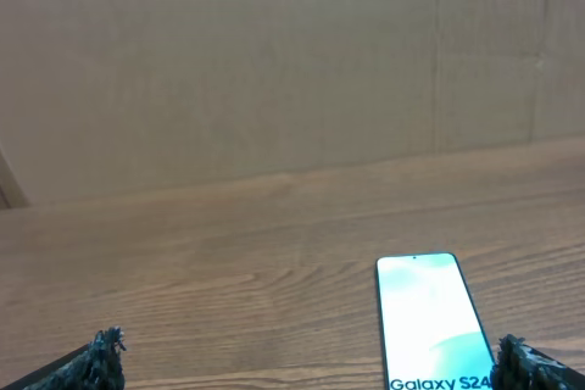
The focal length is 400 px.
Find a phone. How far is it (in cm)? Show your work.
Position in the image: (438, 357)
Opposite edges: (381, 336), (482, 328)
Apparent span = √((482 − 381)² + (336 − 328)²) = 101 px
Actual span ≈ 7.5 cm
Distance = focal length × actual span ÷ apparent span = 400 × 7.5 ÷ 101 = 29.7 cm
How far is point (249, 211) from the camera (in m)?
0.526
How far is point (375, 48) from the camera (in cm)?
52.8
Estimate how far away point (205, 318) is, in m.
0.360
